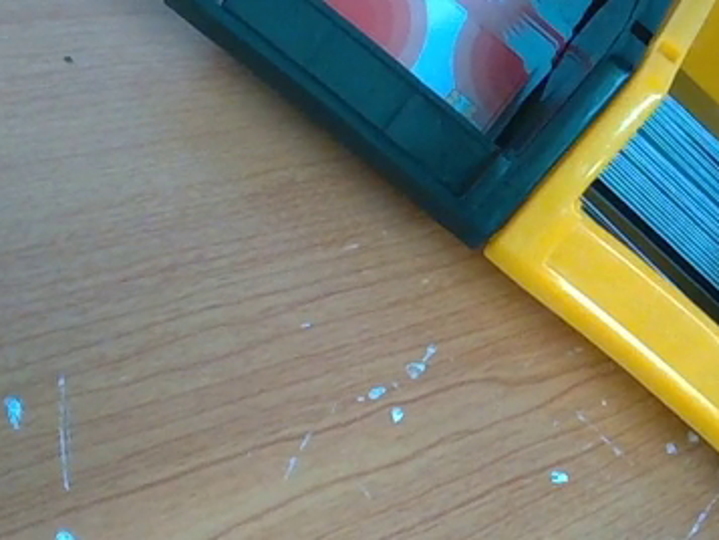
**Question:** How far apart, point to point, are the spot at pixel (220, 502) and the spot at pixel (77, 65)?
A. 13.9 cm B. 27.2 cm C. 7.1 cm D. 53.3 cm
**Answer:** A. 13.9 cm

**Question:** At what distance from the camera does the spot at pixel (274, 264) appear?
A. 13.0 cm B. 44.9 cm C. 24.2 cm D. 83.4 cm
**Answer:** C. 24.2 cm

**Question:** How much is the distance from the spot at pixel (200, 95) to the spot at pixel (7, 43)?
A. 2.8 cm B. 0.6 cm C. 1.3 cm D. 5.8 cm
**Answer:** D. 5.8 cm

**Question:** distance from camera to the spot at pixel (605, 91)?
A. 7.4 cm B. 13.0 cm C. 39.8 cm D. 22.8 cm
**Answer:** D. 22.8 cm

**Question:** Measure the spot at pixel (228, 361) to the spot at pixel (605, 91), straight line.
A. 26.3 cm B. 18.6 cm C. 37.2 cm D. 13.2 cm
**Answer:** D. 13.2 cm

